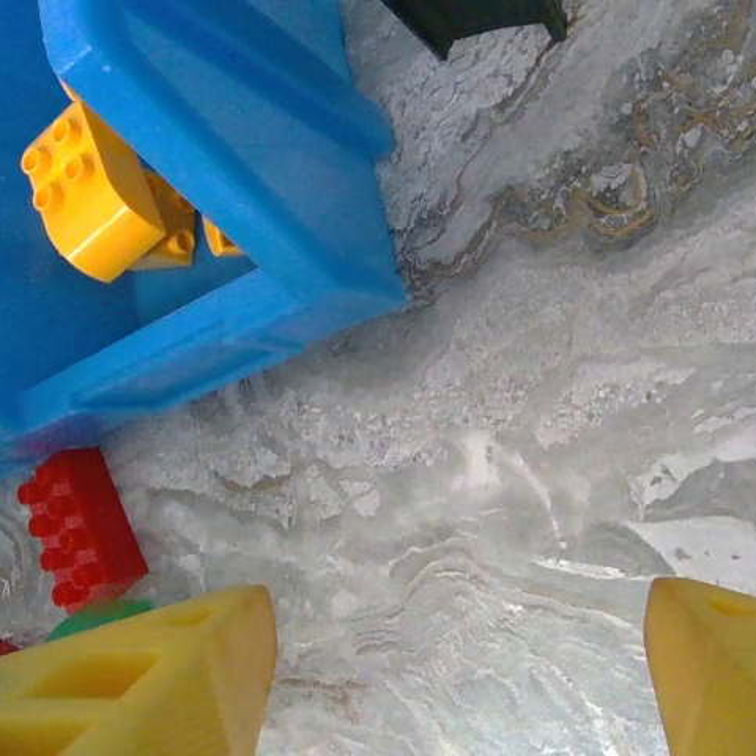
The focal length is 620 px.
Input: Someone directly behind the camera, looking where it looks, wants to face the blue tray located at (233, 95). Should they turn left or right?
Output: Left
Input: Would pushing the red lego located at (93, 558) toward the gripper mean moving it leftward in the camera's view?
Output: No
